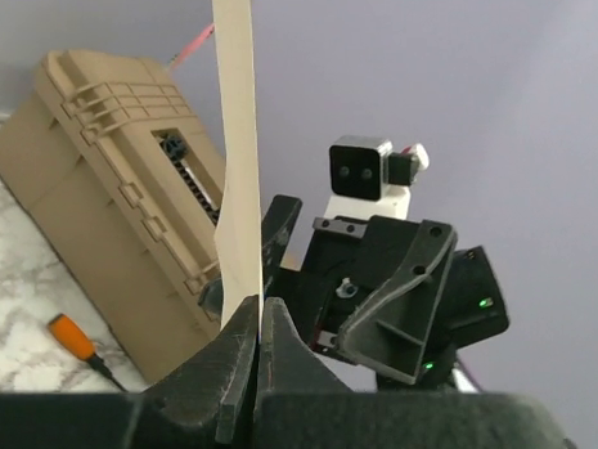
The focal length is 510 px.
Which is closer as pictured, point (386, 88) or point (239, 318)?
point (239, 318)

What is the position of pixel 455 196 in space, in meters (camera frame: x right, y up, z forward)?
(0.250, 0.045, 0.811)

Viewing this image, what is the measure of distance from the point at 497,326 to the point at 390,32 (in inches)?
22.48

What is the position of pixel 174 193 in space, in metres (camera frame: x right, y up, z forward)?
(-0.155, 0.038, 0.623)

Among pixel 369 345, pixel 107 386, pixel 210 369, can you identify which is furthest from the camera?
pixel 107 386

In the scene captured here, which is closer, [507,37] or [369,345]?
[369,345]

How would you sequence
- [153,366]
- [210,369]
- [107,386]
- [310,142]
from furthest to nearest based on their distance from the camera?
[310,142] → [153,366] → [107,386] → [210,369]

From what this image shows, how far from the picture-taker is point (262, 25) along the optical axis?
0.875 m

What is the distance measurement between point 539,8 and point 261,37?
17.10 inches

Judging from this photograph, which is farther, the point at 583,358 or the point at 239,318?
the point at 583,358

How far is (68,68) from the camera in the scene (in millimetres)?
606

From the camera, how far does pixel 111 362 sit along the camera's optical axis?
2.216 ft

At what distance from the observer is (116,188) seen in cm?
60.9

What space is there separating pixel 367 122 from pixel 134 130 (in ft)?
1.271

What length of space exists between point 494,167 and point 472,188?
4.4 centimetres

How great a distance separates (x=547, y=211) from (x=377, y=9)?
0.412 meters

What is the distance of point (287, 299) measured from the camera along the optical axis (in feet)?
1.140

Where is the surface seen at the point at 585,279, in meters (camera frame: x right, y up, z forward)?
(0.436, -0.084, 0.768)

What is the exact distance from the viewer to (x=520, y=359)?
808 millimetres

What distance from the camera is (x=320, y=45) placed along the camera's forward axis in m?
0.848

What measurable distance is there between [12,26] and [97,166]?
220 mm

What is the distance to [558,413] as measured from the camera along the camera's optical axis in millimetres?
799

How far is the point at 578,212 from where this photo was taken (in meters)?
0.761
